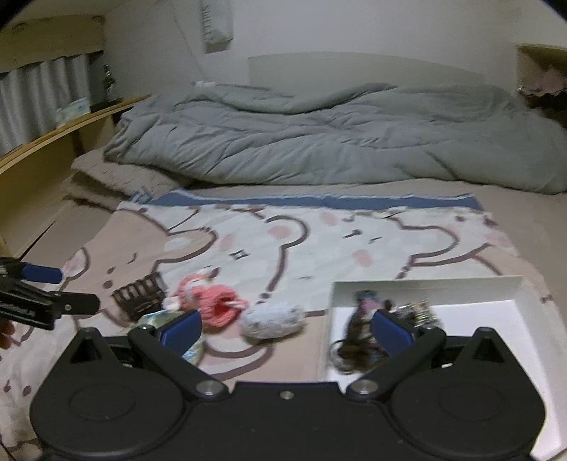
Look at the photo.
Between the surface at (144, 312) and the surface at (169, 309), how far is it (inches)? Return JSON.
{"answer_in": 1.8}
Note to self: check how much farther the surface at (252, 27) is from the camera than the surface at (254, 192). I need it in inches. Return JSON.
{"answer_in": 6.5}
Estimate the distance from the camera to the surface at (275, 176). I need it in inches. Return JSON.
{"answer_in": 28.7}
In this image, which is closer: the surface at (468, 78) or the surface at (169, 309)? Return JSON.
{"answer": "surface at (169, 309)"}
